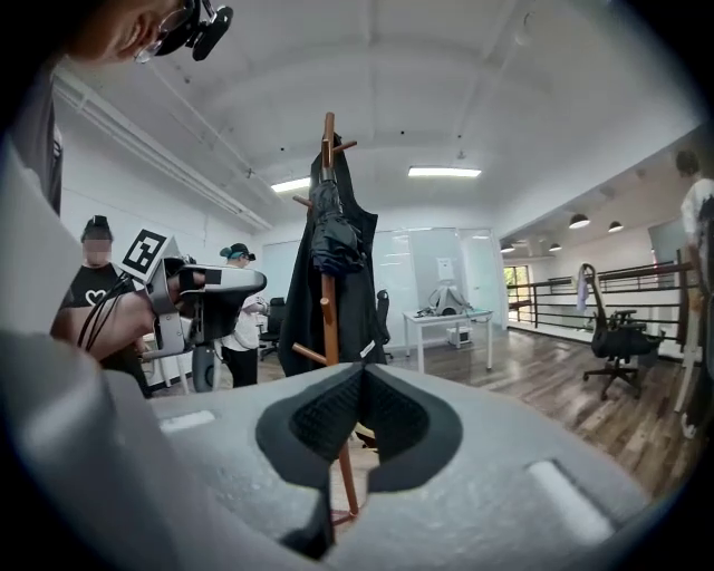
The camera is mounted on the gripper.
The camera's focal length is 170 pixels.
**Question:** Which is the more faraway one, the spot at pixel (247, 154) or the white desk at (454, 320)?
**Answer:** the spot at pixel (247, 154)

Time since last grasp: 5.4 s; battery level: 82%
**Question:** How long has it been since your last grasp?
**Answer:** It has been 5.4 s since my last grasp.

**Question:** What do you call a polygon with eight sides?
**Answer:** An octagon

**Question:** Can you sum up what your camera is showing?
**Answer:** A wooden coat stand with dark items hanging on it stands in a bright office-like room, with several people and some furniture around it.

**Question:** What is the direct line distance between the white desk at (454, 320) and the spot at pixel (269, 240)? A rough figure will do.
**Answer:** 13 ft

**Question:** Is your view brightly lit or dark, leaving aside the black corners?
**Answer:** Brightly lit

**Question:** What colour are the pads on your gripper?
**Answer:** Black

